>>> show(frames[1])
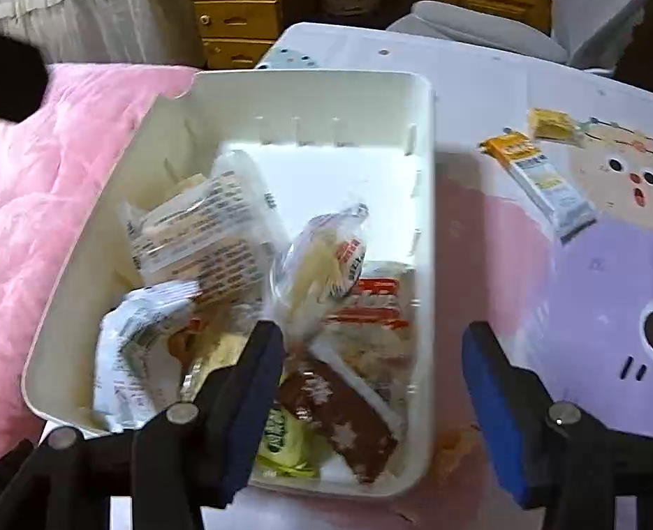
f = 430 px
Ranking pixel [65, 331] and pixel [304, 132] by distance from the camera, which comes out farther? Pixel [304, 132]
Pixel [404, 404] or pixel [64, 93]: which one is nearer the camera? Pixel [404, 404]
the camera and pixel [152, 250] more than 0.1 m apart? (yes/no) Yes
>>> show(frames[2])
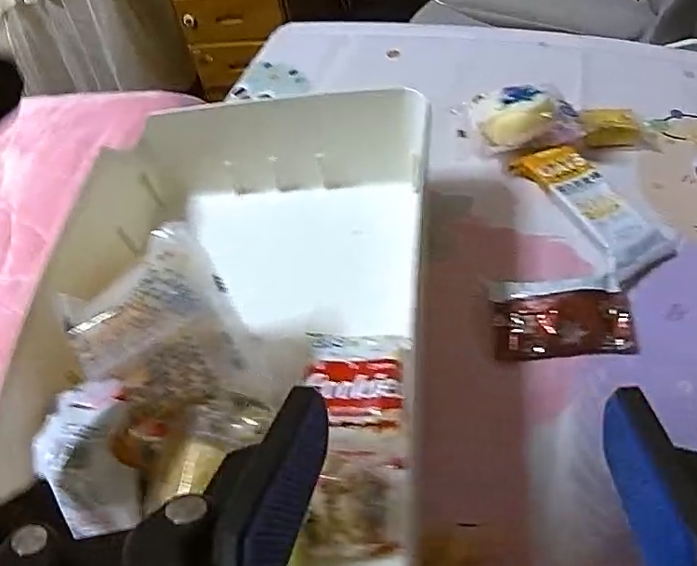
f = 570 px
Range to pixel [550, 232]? 0.375 m
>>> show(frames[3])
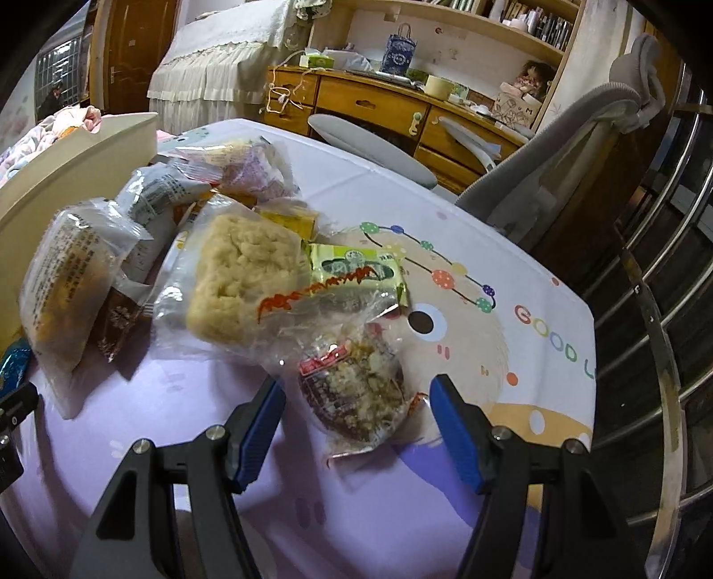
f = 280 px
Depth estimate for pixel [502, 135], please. 0.644 m
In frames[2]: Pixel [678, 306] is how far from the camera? 0.323 m
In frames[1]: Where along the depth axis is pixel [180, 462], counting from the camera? 0.070 m
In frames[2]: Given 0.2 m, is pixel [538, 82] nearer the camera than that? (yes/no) No
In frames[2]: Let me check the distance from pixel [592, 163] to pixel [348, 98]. 0.195 m
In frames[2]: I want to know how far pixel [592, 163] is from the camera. 0.404 m
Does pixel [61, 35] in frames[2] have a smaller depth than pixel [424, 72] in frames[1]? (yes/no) No
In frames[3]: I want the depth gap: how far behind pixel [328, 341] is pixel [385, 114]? 0.704 m
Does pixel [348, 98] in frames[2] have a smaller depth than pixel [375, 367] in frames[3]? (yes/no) No
